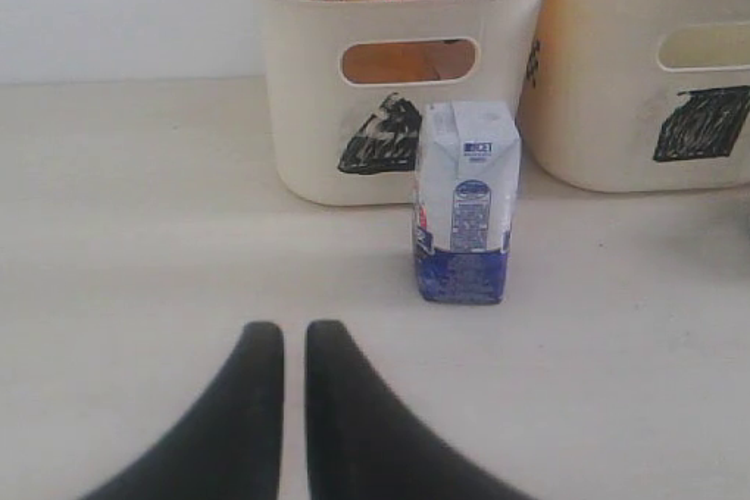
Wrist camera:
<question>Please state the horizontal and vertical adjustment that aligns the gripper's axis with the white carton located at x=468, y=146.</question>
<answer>right 8.0 centimetres, then down 2.3 centimetres</answer>
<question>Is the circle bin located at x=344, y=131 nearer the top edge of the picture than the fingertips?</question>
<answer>yes</answer>
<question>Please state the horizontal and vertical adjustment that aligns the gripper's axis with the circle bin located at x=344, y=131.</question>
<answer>right 2.8 centimetres, then down 4.2 centimetres</answer>
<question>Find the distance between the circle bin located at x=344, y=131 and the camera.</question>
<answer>around 44.7 centimetres</answer>
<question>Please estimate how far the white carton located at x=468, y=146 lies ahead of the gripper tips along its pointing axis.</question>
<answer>around 23.3 centimetres</answer>
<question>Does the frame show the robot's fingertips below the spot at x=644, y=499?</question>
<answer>no</answer>
